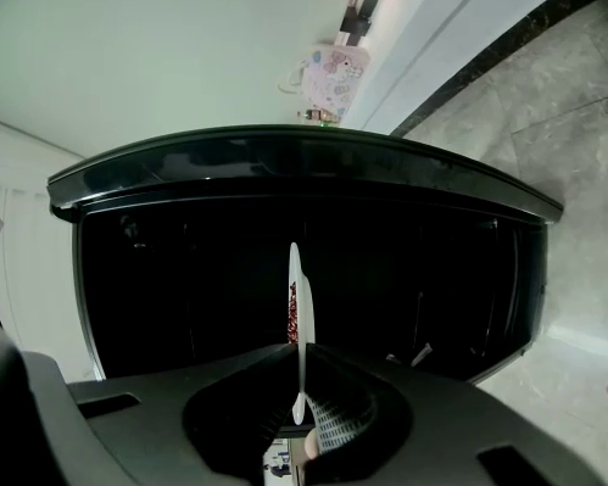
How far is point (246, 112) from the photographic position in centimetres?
106.7

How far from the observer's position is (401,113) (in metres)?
0.775

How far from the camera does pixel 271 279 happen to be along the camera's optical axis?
50.8 cm

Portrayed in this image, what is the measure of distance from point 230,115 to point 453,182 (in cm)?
140.1

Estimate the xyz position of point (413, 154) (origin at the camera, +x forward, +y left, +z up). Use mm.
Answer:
(163, -112, 93)

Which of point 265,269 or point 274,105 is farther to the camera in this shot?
point 274,105

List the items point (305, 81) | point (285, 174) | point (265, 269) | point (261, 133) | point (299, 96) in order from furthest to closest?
point (299, 96) → point (305, 81) → point (265, 269) → point (285, 174) → point (261, 133)

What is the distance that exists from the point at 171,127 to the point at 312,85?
1182 mm

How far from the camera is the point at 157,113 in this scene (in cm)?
95.3

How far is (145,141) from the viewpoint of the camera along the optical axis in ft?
0.423

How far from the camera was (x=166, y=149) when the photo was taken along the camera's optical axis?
5.35 inches

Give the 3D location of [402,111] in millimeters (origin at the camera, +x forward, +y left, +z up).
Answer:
(755, -497, 672)

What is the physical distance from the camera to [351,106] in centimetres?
80.3

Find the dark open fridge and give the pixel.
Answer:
[299,257]

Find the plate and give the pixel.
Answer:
(297, 306)

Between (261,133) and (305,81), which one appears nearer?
(261,133)

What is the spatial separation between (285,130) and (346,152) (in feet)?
0.195

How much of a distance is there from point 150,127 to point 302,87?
4.180 feet

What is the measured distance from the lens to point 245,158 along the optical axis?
0.159 meters
